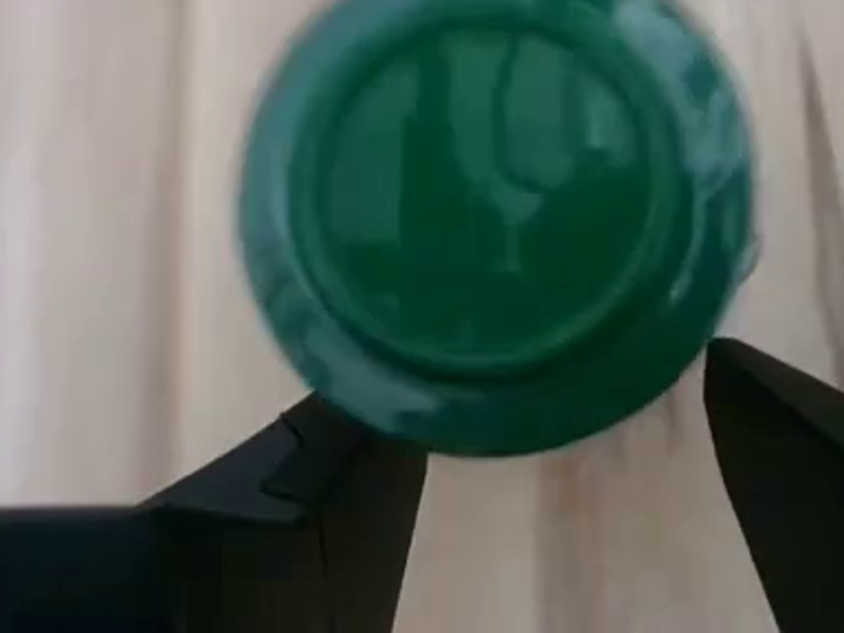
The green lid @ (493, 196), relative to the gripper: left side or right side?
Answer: left
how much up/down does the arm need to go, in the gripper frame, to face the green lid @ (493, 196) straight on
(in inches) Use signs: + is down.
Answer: -1.5
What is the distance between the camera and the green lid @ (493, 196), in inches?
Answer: 2.4
